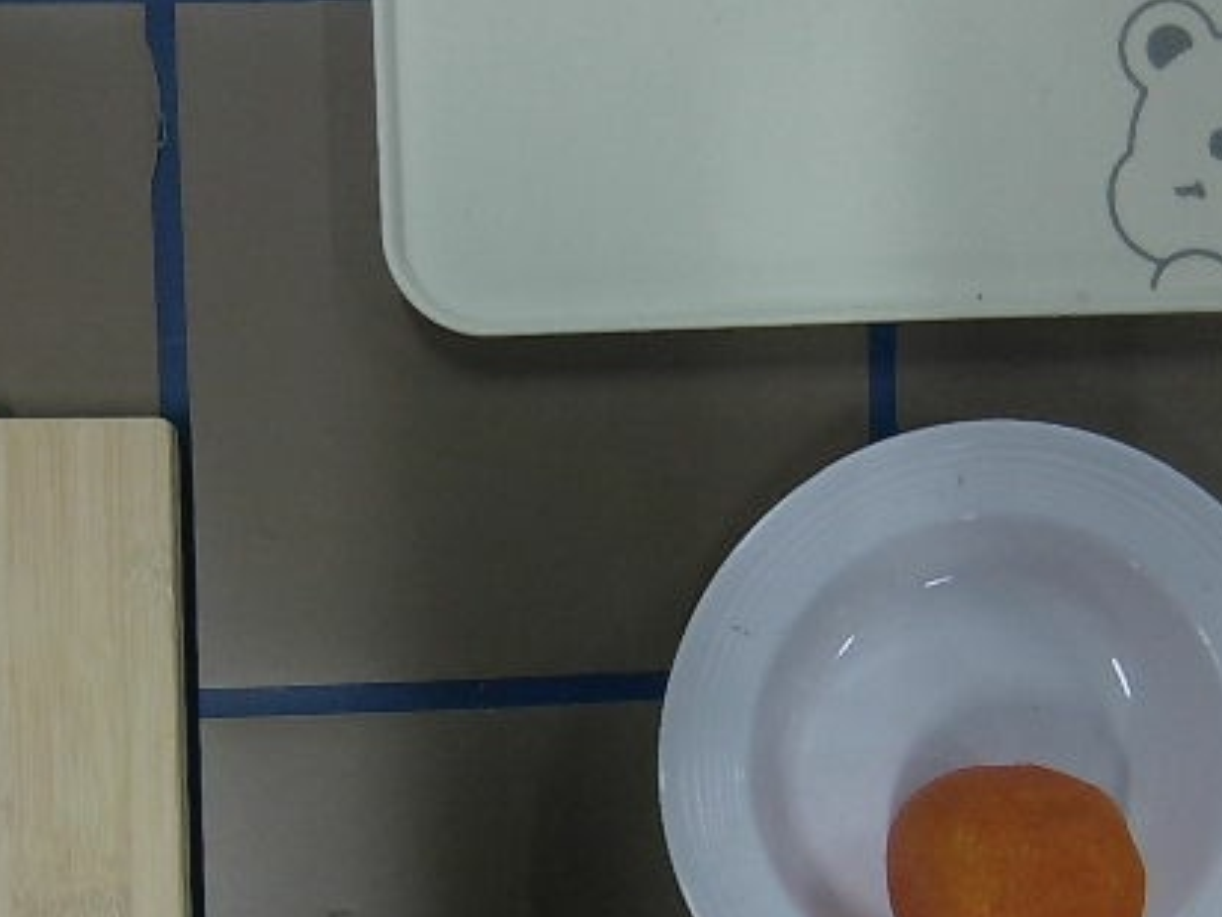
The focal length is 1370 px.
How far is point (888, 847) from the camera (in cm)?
45.7
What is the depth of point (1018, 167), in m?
0.47
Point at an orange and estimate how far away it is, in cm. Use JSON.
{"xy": [1012, 865], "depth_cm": 41.0}
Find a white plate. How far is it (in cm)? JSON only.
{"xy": [980, 592], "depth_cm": 46.7}
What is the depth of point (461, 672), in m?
0.47
